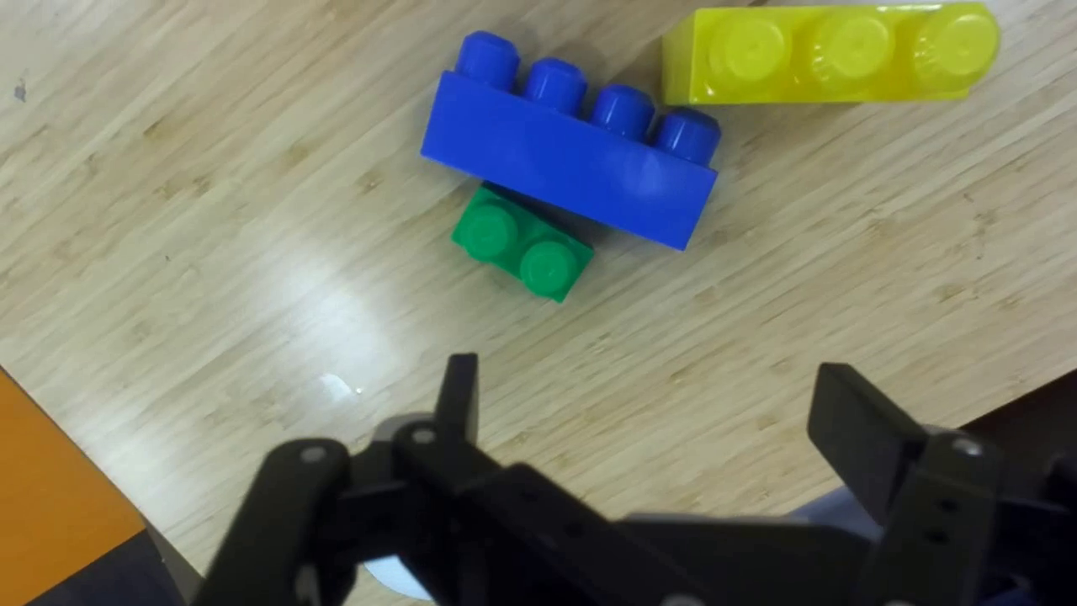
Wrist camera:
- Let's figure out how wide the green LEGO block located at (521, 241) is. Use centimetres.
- 2.9 cm
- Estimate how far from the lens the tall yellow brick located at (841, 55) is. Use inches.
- 7.2 in
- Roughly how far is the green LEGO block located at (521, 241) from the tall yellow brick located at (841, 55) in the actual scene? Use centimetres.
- 14.7 cm
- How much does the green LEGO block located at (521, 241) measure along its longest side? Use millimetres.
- 58 mm
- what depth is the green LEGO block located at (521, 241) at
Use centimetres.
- 28.4 cm
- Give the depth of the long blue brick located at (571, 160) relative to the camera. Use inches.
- 10.4 in
